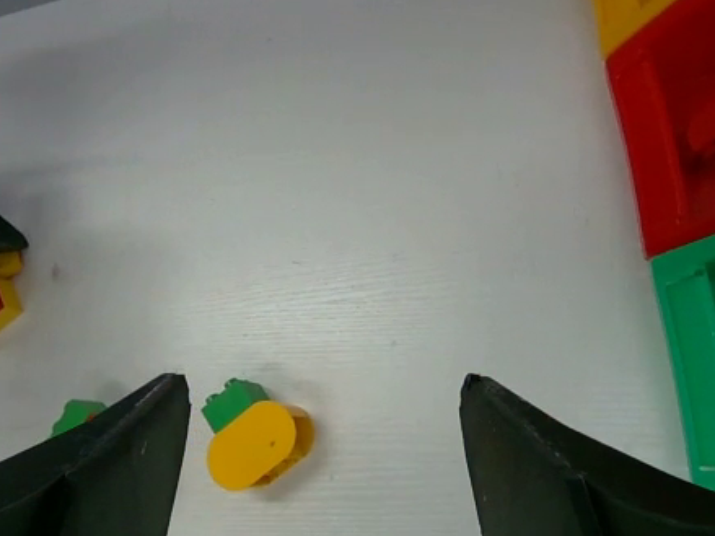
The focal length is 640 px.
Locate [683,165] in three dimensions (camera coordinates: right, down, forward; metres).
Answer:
(0.173, -0.054, 0.353)

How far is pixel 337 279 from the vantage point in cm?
41.8

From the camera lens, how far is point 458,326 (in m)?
0.387

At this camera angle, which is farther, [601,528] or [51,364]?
[51,364]

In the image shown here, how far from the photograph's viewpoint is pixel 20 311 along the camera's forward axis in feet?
1.597

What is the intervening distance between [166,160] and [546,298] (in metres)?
0.293

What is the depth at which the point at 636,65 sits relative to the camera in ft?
1.156

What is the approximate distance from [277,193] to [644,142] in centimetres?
23.0

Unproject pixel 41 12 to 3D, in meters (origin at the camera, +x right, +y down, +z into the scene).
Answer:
(-0.284, -0.230, 0.568)

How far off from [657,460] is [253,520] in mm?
236

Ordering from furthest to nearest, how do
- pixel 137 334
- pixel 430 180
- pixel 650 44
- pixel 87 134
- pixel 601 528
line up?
pixel 87 134, pixel 137 334, pixel 430 180, pixel 650 44, pixel 601 528

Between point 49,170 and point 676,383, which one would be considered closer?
point 676,383

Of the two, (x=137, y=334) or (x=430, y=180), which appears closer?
(x=430, y=180)

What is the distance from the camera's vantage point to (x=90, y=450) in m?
0.094

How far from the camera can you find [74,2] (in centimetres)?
55.9

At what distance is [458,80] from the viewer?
429mm

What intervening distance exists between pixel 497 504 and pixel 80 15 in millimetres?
574

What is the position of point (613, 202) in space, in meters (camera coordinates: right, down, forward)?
(0.147, -0.037, 0.379)

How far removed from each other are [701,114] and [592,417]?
170 mm

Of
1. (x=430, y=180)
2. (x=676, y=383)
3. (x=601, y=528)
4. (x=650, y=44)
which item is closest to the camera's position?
(x=601, y=528)

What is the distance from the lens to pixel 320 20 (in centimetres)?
47.4

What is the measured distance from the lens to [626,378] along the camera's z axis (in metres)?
0.353

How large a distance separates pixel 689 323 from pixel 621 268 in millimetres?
65
